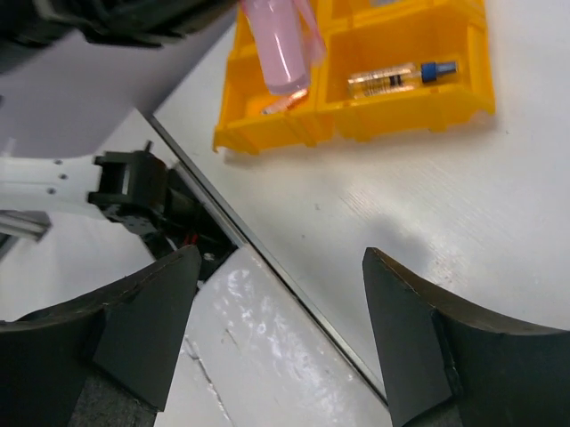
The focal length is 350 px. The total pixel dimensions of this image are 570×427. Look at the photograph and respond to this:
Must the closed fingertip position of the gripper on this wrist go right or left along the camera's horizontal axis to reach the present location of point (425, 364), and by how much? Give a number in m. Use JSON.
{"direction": "right", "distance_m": 0.036}

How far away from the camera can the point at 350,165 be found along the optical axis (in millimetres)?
435

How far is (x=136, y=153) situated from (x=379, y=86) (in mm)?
301

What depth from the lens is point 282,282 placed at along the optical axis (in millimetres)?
422

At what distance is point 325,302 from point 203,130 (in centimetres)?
34.9

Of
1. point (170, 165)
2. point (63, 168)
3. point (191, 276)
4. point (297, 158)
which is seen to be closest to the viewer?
point (191, 276)

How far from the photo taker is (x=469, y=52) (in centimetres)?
36.8

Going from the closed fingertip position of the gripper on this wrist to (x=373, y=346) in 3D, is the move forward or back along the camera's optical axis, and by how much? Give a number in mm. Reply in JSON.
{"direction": "forward", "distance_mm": 205}

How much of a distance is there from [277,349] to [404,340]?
0.324 metres

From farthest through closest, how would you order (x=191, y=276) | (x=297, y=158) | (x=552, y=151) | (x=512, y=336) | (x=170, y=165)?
(x=170, y=165) > (x=297, y=158) > (x=552, y=151) > (x=191, y=276) > (x=512, y=336)

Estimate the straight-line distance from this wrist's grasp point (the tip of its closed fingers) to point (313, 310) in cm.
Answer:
26.3

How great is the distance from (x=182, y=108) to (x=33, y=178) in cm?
29.6

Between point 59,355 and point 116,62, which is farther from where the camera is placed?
point 116,62

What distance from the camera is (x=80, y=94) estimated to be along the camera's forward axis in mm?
597

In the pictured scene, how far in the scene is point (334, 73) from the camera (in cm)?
41.6

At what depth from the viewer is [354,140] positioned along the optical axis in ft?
1.457

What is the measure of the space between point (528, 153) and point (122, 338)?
398 mm

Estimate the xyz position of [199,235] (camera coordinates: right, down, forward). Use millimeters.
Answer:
(-130, 34, 488)

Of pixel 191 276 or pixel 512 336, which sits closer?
pixel 512 336

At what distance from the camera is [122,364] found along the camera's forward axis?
86 millimetres

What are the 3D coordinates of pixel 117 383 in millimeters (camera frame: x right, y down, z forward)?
(-42, 42, 83)

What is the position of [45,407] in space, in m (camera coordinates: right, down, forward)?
(-0.045, 0.036, 0.063)

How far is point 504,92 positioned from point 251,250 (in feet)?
1.137

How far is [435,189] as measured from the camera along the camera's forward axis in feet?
1.245

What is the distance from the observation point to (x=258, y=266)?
436 mm

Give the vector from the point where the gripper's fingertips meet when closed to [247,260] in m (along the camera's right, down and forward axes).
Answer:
(-0.052, 0.044, 0.298)

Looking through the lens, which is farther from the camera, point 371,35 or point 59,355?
point 371,35
